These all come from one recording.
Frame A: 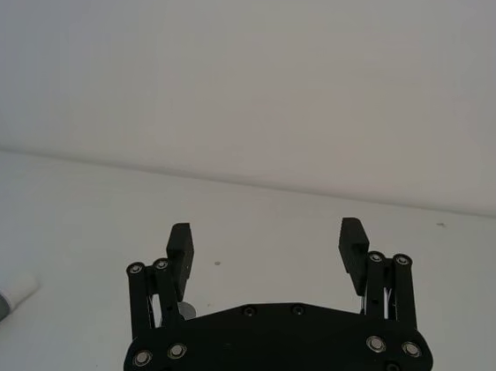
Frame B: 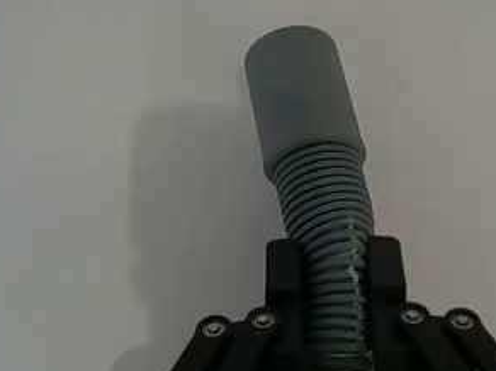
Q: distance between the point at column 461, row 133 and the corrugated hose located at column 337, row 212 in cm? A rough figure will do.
6 cm

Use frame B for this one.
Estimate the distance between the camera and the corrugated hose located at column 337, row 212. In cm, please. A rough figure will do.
17 cm

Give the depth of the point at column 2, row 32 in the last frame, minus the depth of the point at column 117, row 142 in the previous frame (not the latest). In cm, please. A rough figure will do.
-26 cm

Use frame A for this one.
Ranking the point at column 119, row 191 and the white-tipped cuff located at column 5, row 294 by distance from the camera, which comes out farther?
The point at column 119, row 191

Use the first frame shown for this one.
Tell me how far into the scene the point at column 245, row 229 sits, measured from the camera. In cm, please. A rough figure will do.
37 cm

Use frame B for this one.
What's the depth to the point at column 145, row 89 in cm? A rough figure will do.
21 cm

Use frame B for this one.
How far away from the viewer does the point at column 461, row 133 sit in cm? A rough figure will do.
20 cm

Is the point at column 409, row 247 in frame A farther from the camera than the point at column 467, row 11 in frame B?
Yes

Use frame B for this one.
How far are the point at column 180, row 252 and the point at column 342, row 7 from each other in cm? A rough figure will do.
10 cm

